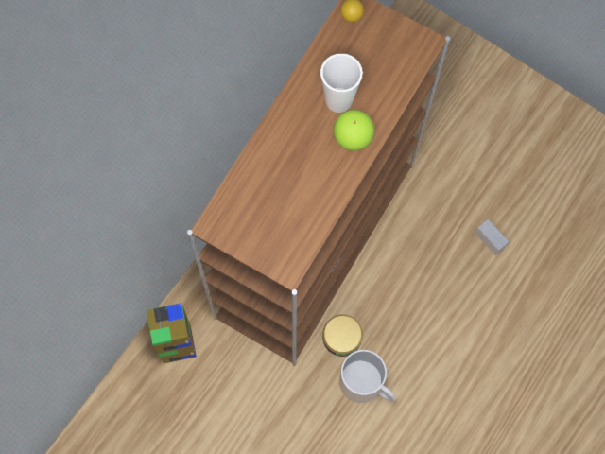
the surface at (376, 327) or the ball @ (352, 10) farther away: The surface at (376, 327)
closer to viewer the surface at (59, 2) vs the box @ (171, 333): The box @ (171, 333)
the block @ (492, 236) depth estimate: 2.48 meters
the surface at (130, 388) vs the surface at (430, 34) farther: The surface at (130, 388)
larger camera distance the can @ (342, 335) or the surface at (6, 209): The surface at (6, 209)
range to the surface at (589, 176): 2.57 meters
